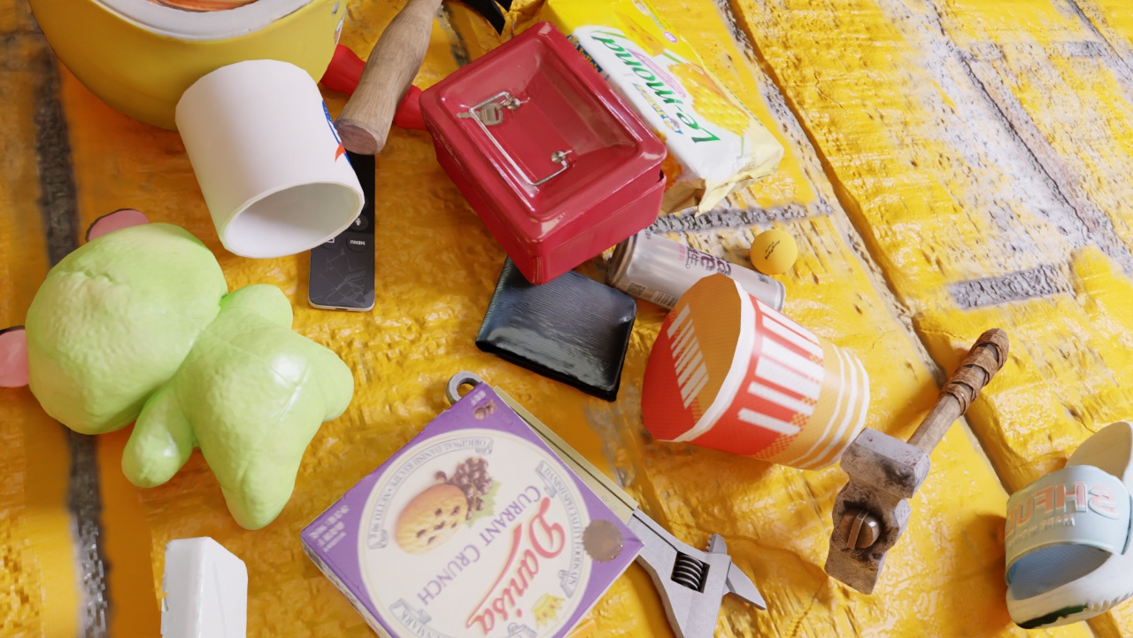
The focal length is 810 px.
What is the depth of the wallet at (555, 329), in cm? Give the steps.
Edges: (491, 297), (627, 351)
True size ≈ 11.0 cm
Apparent size = sqrt((627 - 491)^2 + (351 - 297)^2) = 146 px
Depth = focal length * true size / apparent size = 810 * 11.0 / 146 = 61.0 cm
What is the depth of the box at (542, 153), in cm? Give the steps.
Edges: (478, 58), (618, 243)
True size ≈ 17.4 cm
Apparent size = sqrt((618 - 478)^2 + (243 - 58)^2) = 232 px
Depth = focal length * true size / apparent size = 810 * 17.4 / 232 = 60.7 cm
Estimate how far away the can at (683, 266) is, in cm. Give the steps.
Edges: (616, 248), (781, 310)
True size ≈ 14.2 cm
Apparent size = sqrt((781 - 616)^2 + (310 - 248)^2) = 176 px
Depth = focal length * true size / apparent size = 810 * 14.2 / 176 = 65.4 cm
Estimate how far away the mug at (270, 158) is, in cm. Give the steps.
Edges: (234, 64), (305, 251)
True size ≈ 13.1 cm
Apparent size = sqrt((305 - 234)^2 + (251 - 64)^2) = 200 px
Depth = focal length * true size / apparent size = 810 * 13.1 / 200 = 53.1 cm
